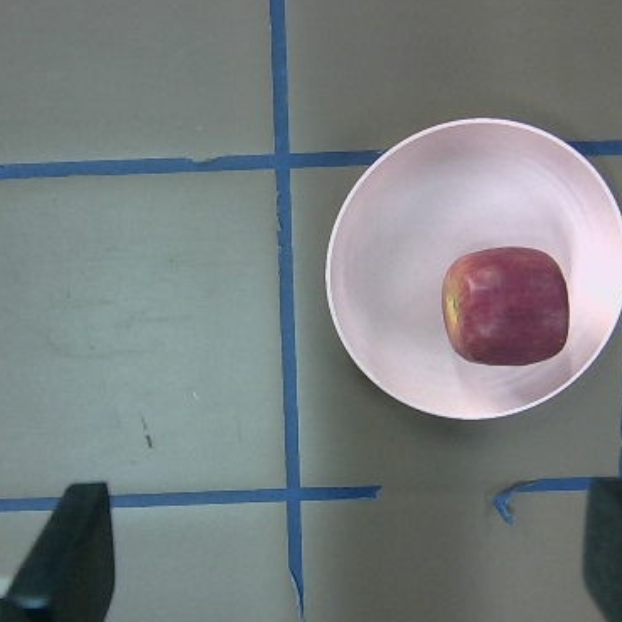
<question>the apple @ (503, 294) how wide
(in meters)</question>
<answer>0.073</answer>
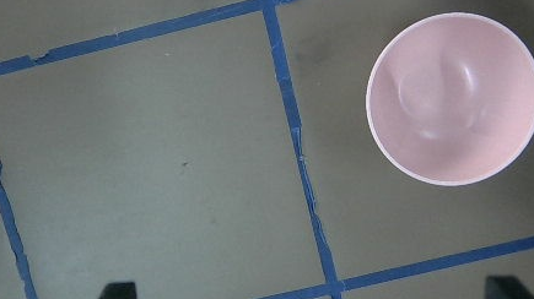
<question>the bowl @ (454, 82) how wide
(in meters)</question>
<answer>0.118</answer>
